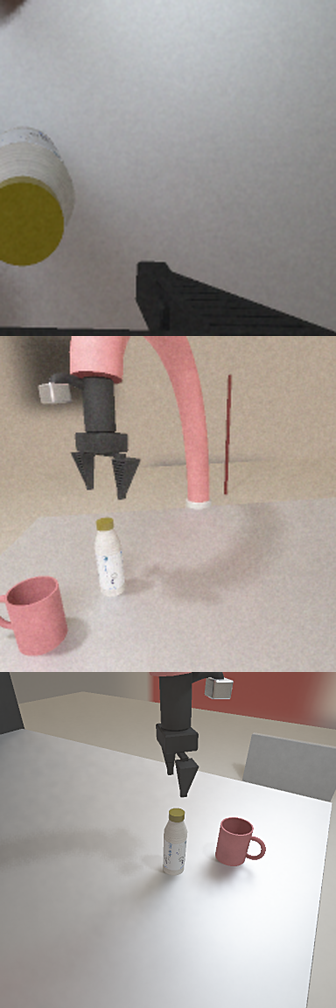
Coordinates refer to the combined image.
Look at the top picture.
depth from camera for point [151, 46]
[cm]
32.9

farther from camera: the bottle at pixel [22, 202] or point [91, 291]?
point [91, 291]

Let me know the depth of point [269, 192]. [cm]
36.3

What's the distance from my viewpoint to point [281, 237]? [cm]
37.0

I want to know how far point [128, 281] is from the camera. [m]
0.349

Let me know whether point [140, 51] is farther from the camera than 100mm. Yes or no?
yes

